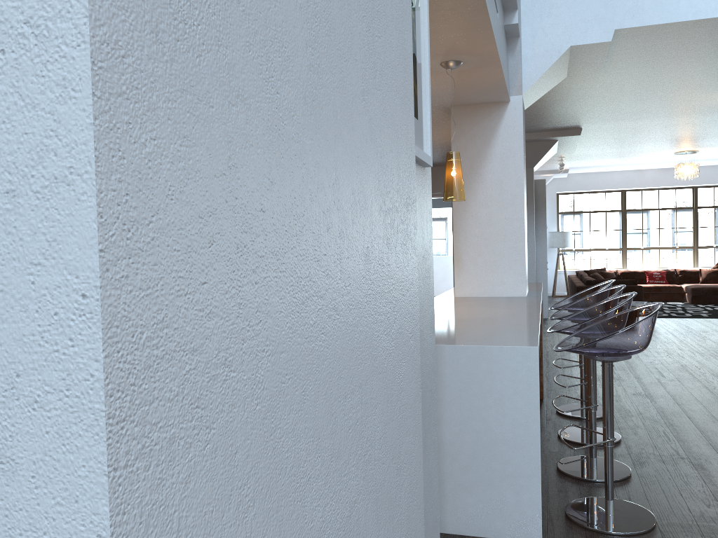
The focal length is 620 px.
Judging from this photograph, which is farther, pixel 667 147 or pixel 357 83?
pixel 667 147

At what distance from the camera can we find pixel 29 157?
9.3 inches

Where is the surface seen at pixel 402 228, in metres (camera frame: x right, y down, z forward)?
(0.05, -0.05, 0.72)

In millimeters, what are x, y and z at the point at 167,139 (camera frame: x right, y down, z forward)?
(-84, -57, 274)

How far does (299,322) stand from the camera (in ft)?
1.36

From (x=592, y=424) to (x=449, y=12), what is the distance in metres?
2.38

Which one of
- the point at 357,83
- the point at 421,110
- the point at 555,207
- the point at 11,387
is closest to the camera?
the point at 11,387

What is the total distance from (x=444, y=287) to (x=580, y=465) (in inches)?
497

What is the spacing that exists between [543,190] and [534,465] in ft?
28.5

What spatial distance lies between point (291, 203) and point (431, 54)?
373cm

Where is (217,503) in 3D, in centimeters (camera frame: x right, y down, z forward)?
(-7, 12, 31)

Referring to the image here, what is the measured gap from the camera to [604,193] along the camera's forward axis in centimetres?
1532

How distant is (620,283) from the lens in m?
10.7

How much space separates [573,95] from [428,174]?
251 inches

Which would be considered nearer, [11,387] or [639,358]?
[11,387]

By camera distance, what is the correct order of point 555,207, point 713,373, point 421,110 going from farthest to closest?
1. point 555,207
2. point 713,373
3. point 421,110

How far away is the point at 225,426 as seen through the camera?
0.32 m

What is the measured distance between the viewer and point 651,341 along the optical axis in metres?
8.02

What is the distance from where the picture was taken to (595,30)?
4986 millimetres

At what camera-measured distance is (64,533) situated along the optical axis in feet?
0.79

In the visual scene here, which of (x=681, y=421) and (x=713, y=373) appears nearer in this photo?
(x=681, y=421)

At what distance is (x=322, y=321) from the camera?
459mm

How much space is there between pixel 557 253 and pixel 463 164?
1108 cm
